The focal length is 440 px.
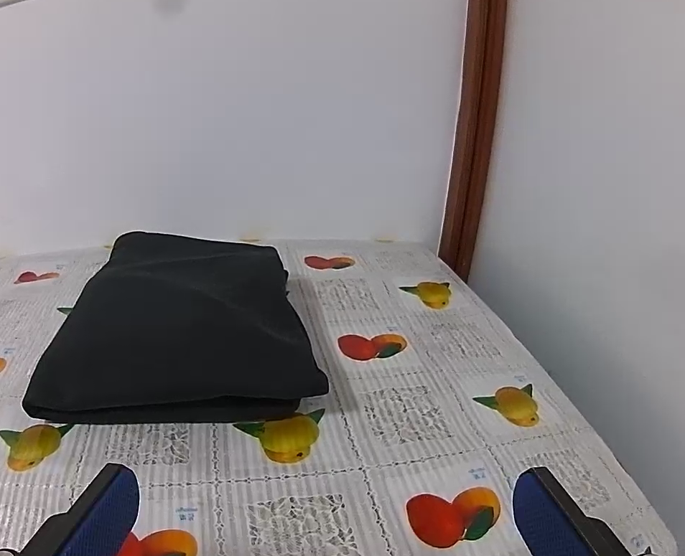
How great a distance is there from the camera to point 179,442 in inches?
14.08

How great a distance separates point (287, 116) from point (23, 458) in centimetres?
64.5

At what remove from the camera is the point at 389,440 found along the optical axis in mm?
389

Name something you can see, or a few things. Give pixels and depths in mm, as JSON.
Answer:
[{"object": "fruit-print cloth", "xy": [304, 528], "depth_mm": 294}]

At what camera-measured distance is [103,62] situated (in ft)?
2.030

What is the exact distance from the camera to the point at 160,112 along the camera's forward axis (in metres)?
0.678

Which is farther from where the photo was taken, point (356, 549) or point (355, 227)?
point (355, 227)

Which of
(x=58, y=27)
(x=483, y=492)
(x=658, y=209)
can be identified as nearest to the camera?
(x=483, y=492)

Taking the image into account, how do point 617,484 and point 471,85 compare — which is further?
point 471,85

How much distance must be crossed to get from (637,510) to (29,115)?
1026 mm

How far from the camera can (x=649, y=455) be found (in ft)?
1.448

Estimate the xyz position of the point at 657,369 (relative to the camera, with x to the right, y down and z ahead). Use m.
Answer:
(0.401, 0.099, 0.450)

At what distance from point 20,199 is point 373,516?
792mm

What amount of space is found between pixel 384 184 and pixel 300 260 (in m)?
0.226

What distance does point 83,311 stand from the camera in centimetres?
43.0

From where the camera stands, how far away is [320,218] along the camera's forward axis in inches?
32.12

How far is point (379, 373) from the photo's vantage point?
19.01 inches

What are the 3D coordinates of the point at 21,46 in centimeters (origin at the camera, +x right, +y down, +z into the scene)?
(-54.7, -43.6, 54.7)
